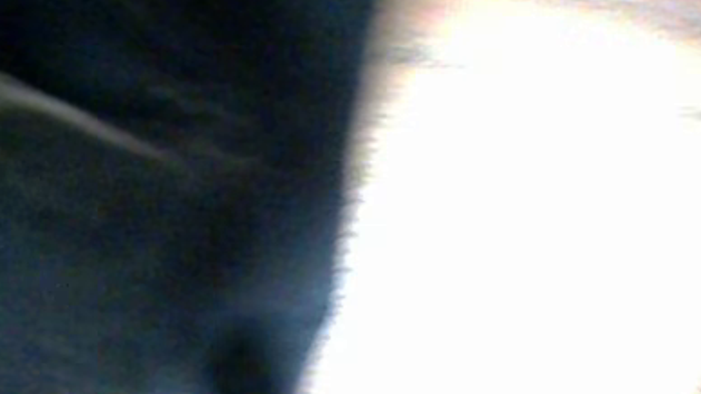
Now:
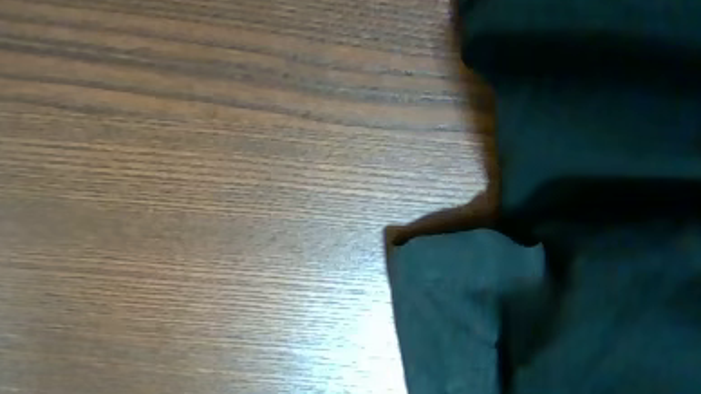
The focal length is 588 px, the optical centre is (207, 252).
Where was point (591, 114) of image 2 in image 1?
out of view
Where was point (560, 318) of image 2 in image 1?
out of view
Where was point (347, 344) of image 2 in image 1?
out of view
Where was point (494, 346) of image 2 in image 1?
out of view
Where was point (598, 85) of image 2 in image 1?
out of view
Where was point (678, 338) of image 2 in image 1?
out of view
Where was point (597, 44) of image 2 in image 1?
out of view
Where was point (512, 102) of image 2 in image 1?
out of view
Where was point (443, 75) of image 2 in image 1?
out of view
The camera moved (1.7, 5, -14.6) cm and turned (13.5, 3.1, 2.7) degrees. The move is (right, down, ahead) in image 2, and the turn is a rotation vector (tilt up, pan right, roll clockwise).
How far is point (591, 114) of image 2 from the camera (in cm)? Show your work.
In image 1: out of view, so can't triangulate
Depth by eye ≈ 21.6 cm
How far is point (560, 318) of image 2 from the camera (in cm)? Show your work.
In image 1: out of view, so can't triangulate
Depth by eye ≈ 22.8 cm
